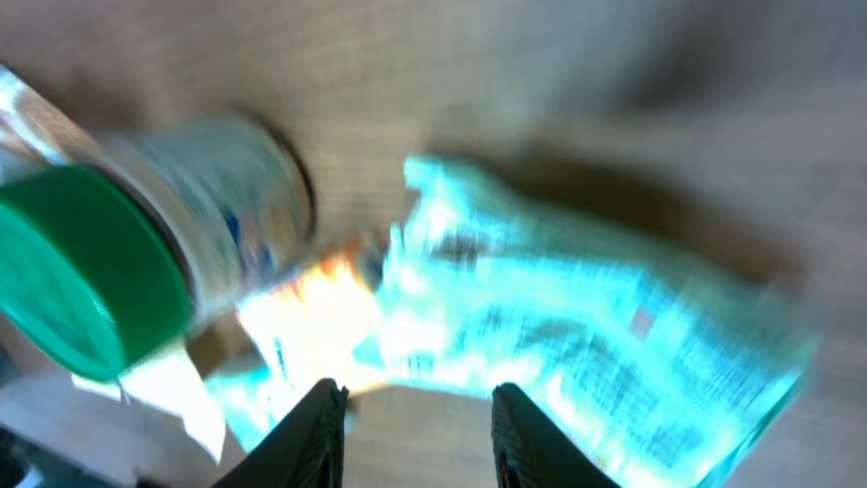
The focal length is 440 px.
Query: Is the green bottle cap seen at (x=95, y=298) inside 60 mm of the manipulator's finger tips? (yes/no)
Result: No
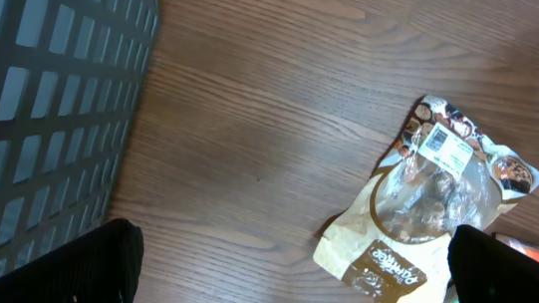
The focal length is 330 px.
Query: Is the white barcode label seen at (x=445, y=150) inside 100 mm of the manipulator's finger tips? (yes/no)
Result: No
